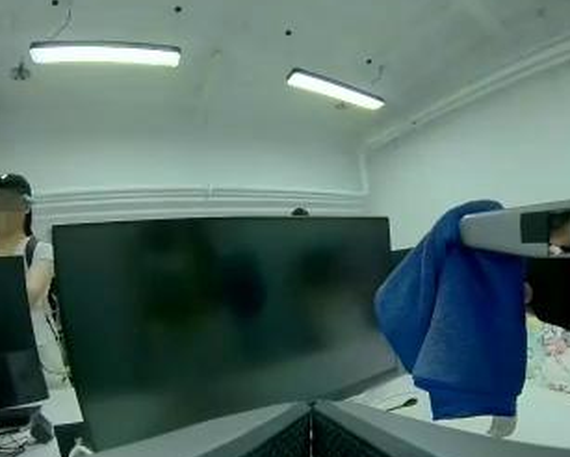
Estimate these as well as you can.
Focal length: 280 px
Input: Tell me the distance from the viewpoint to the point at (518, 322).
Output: 15.6 centimeters.
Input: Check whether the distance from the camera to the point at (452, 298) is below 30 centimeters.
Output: Yes.
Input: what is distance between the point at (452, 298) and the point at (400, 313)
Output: 5.1 centimeters.
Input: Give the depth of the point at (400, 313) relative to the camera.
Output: 22.0 centimeters.
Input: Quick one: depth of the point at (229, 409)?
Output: 39.1 centimeters.
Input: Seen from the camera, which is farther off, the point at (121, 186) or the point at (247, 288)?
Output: The point at (121, 186).
